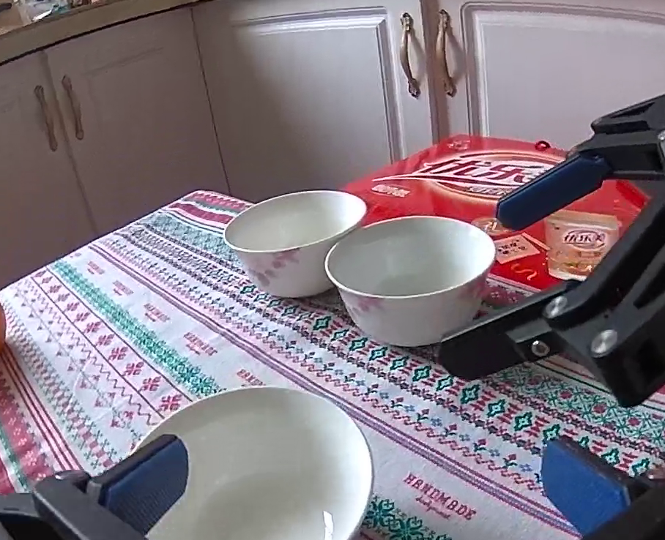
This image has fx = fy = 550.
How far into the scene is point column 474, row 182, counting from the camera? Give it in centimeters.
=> 59.9 centimeters
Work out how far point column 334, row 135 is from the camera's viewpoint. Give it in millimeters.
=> 1066 millimeters
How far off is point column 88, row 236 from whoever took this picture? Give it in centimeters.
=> 114.4 centimeters
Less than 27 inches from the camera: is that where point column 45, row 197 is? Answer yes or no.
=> no
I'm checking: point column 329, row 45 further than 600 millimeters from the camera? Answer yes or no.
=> yes
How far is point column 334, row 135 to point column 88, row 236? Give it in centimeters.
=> 58.6 centimeters
